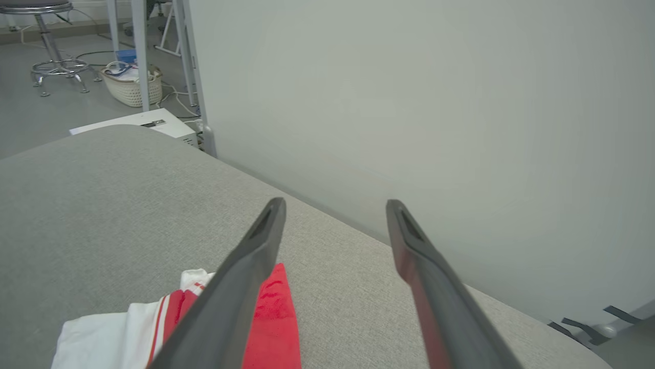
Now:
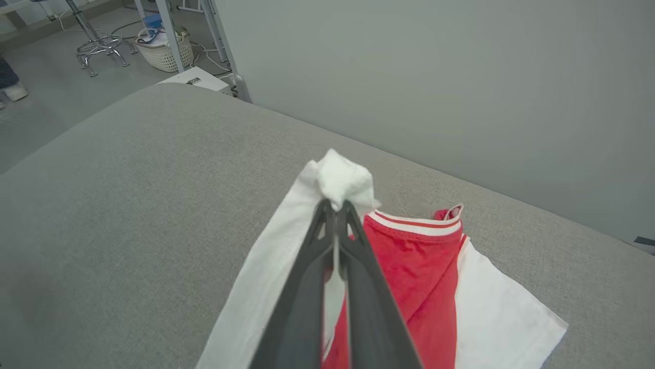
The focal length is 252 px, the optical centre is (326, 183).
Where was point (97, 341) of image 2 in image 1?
out of view
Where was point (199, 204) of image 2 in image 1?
[143, 271]
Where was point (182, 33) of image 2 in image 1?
[155, 72]
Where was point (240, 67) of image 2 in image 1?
[209, 118]
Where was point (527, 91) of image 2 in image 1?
[469, 184]
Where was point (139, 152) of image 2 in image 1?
[83, 200]
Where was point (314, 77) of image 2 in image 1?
[284, 141]
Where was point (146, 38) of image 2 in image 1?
[115, 70]
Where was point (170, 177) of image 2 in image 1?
[114, 234]
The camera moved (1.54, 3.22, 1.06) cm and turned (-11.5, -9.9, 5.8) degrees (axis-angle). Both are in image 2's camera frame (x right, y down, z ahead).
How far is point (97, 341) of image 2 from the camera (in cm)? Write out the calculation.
In image 1: out of view, so can't triangulate
Estimated depth ≈ 25.6 cm
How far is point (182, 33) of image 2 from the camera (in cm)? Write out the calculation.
In image 1: (155, 72)
Lens distortion: small
Corrected for the turn = (155, 72) rotated by (11.5, 9.9, -5.8) degrees = (186, 37)
Parallax in x = 186 - 182 = 4 px, too small to triangulate
Estimated depth ≈ 132.7 cm
